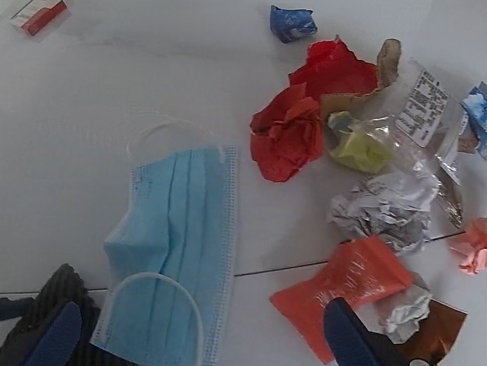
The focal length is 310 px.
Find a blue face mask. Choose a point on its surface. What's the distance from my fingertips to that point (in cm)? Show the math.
Where the fingertips would meet: at (204, 301), depth ≈ 12.9 cm
Blue face mask: at (175, 247), depth ≈ 19.7 cm
Forward = object depth - fingertip depth = 19.7 - 12.9 = 6.8 cm
Right of the fingertips ≈ -1.8 cm
Down from the fingertips ≈ -1.6 cm
Distance = √(forward² + right² + down²) = √(6.8² + (-1.8)² + (-1.6)²) = 7.2 cm
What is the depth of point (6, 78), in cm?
37.9
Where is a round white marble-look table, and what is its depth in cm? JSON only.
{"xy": [111, 94], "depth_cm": 29.4}
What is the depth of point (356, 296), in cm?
15.8
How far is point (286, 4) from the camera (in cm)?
28.8
